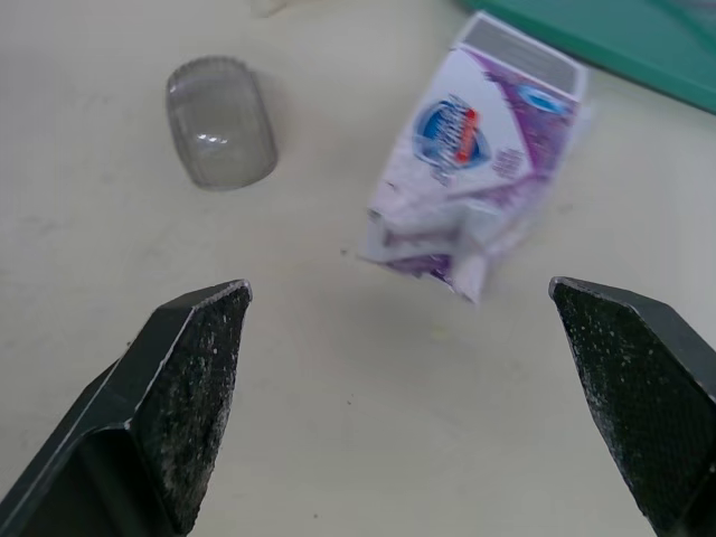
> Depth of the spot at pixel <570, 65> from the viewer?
approximately 0.237 m
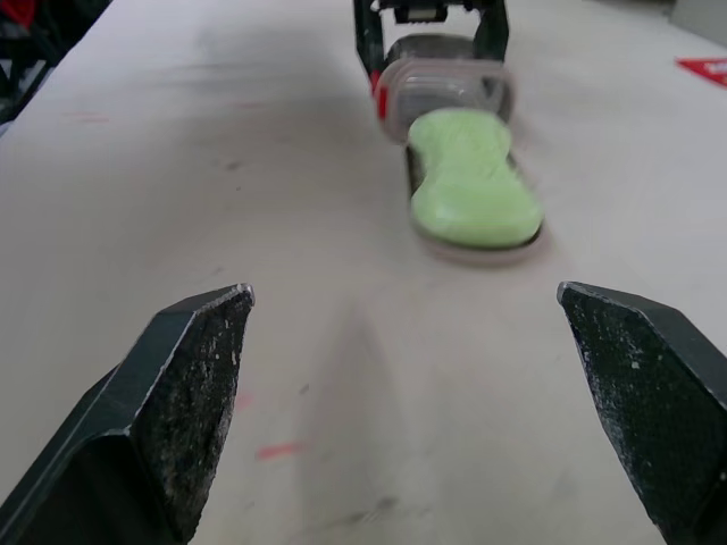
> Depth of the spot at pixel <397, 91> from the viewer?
approximately 0.235 m
